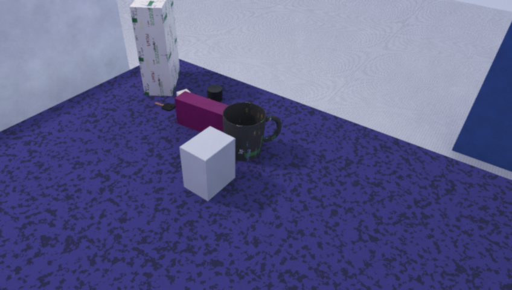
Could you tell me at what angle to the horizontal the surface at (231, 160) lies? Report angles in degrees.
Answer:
90
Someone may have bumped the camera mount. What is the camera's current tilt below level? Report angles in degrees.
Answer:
38
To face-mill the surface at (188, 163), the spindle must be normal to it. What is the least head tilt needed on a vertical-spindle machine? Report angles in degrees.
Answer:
90
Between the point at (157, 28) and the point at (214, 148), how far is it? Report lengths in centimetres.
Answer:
34.7
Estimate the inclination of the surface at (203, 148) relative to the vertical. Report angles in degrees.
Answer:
90
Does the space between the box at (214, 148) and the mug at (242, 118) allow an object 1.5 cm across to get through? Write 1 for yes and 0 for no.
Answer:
1
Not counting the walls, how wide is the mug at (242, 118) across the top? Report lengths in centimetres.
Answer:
7.8
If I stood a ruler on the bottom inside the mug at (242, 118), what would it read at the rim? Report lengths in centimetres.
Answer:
8.3
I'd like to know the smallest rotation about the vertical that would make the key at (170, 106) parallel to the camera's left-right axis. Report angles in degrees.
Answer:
24
